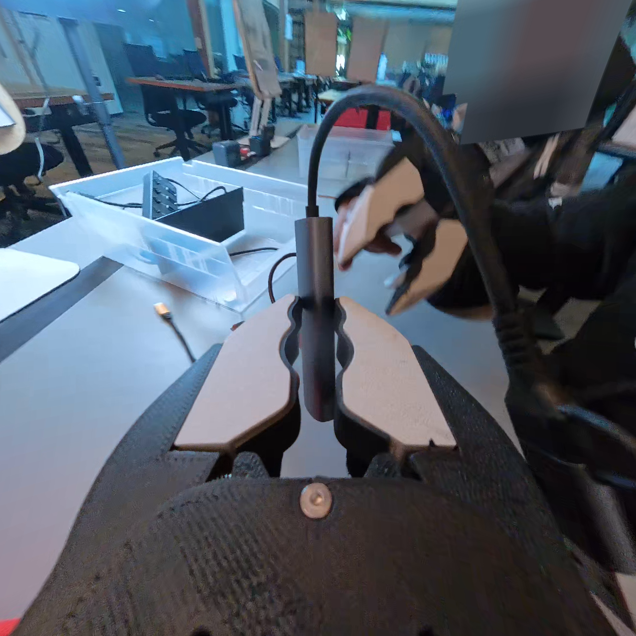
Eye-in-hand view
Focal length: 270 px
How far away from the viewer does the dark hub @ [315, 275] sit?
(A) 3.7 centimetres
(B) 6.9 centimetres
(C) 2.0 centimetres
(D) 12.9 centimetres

(D)

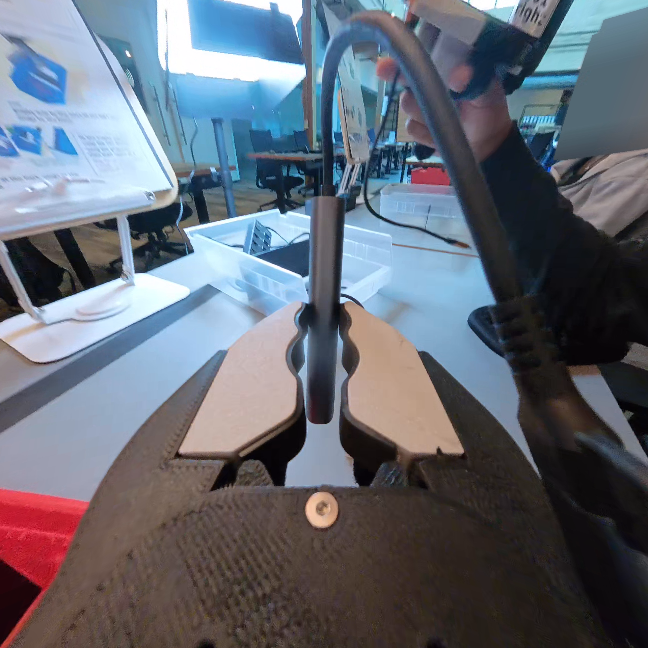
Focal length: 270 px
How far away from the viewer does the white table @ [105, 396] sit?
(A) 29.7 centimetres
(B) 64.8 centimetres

(A)

